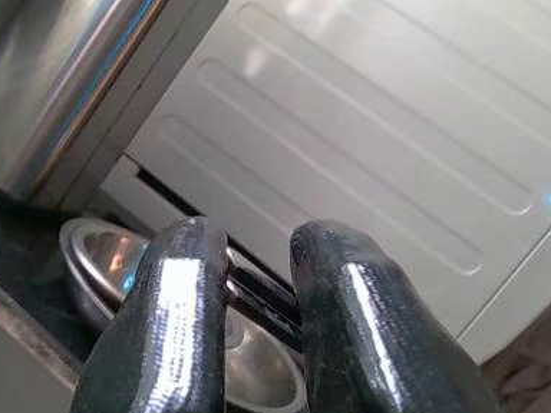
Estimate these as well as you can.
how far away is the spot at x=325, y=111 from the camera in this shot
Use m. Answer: It's 0.670 m away.
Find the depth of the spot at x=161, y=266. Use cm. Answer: 7.5 cm or so.
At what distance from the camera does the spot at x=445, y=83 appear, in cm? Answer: Around 66.2 cm.
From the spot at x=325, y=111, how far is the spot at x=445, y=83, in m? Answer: roughly 0.135 m
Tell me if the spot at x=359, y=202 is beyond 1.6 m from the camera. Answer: no
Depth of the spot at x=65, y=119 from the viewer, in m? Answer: 0.409 m, roughly.
